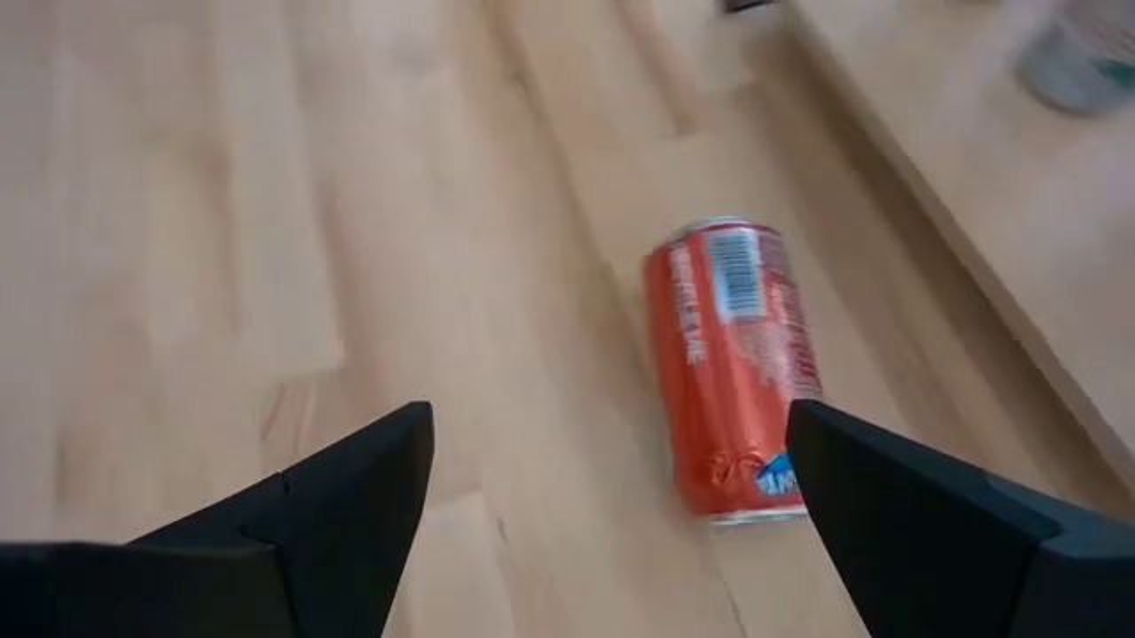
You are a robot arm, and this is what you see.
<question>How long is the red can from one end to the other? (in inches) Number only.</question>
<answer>4.8</answer>
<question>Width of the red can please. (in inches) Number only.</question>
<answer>2.4</answer>
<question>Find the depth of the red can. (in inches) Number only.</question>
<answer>8.8</answer>
